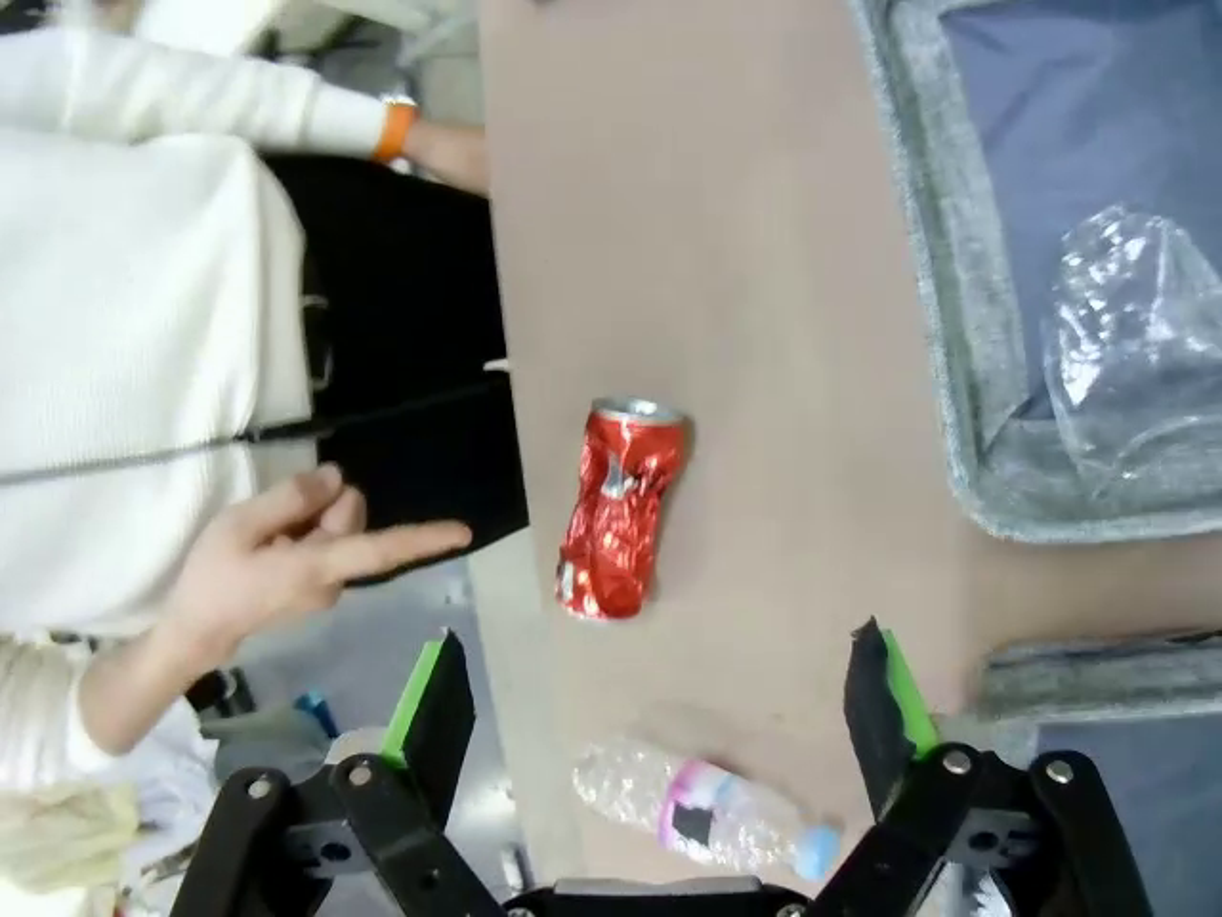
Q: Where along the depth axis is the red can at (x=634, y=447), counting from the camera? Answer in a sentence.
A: The picture puts the red can at (x=634, y=447) at a depth of 35.9 centimetres.
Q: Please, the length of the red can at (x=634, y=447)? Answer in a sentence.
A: The physical length of the red can at (x=634, y=447) comes to roughly 12.8 centimetres.
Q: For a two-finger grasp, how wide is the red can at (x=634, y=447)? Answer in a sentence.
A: Width-wise, the red can at (x=634, y=447) comes in at 4.6 centimetres.
